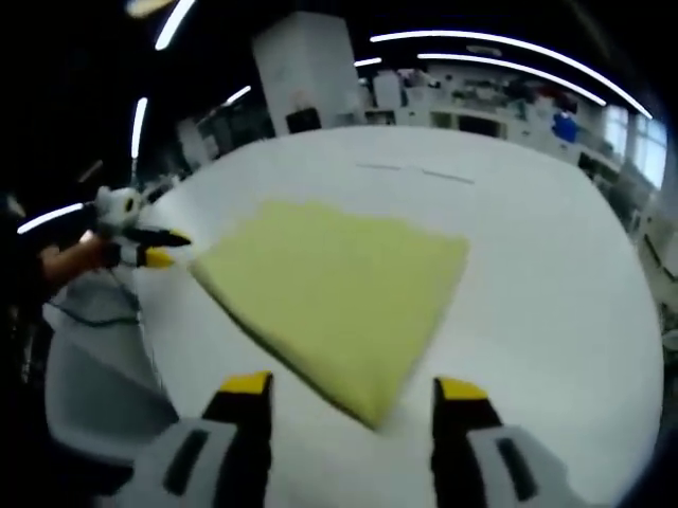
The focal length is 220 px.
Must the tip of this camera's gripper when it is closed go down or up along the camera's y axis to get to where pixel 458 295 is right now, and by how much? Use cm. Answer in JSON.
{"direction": "up", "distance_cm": 3.2}

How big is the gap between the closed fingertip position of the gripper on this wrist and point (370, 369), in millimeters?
45

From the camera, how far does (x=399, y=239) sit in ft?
0.89

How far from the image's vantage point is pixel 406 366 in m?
0.16

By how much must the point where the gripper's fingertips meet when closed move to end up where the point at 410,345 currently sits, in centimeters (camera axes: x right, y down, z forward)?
(4.1, 0.6, 4.7)

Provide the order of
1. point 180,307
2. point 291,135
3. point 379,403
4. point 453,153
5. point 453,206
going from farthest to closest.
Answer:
point 291,135 → point 453,153 → point 453,206 → point 180,307 → point 379,403

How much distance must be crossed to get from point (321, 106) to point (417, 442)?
9.789 feet

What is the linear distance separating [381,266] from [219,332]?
0.20m

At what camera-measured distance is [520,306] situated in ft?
0.57

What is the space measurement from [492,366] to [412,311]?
90 mm

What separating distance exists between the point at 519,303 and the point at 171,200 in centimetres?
134.4

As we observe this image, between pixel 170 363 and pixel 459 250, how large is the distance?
0.38 metres

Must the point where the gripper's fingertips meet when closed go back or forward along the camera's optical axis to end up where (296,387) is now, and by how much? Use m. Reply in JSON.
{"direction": "forward", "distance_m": 0.037}

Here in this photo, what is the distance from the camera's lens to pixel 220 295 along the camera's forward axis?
10.20 inches

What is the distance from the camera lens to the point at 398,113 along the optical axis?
6.115 ft

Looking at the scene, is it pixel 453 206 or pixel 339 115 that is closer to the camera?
pixel 453 206

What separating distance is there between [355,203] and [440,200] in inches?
5.63

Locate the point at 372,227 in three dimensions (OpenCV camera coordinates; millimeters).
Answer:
(33, -63, 301)

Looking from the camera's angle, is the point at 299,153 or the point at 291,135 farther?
the point at 291,135

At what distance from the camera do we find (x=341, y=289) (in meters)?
0.23

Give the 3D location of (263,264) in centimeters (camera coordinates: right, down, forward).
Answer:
(-11.6, -1.2, 28.7)

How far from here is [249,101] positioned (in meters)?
3.38

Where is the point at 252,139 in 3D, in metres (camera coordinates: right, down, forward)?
(-2.201, -3.070, 4.083)

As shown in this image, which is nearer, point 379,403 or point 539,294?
point 379,403

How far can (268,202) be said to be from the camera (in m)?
0.44

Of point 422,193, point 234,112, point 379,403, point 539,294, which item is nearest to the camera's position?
point 379,403

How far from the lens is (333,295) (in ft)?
0.75
